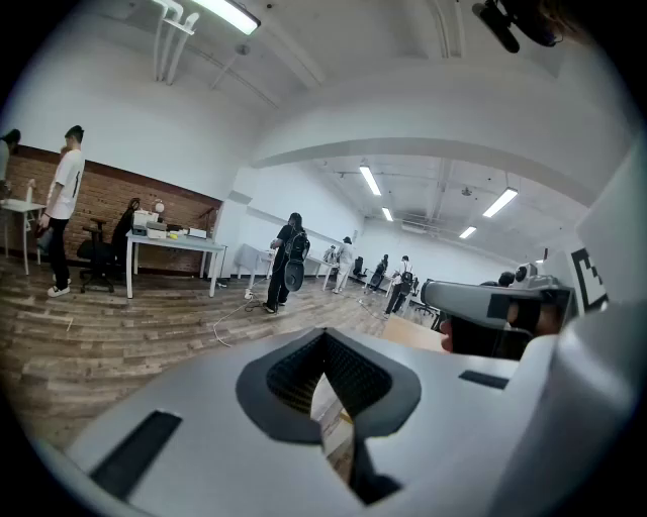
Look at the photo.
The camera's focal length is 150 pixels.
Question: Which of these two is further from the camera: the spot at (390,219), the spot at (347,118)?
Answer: The spot at (390,219).

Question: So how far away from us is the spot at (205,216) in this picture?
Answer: 2.23 m.

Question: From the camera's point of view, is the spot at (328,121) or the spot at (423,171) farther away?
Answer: The spot at (423,171).

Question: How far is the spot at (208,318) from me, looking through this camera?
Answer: 1.48 m.

